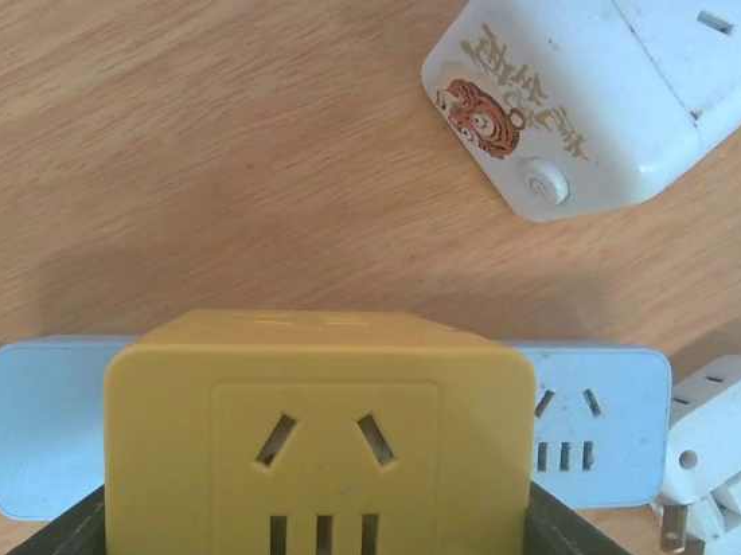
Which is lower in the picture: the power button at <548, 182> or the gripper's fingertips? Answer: The gripper's fingertips.
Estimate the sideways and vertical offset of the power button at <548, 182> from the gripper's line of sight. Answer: Right 2.1 inches / up 1.8 inches.
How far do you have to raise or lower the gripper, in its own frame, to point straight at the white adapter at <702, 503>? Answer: Down 1.8 inches.
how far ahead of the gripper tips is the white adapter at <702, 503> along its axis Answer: 1.8 inches.
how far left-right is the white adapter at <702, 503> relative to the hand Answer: Right 4.5 inches.
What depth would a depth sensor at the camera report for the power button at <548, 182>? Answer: 4.9 inches.
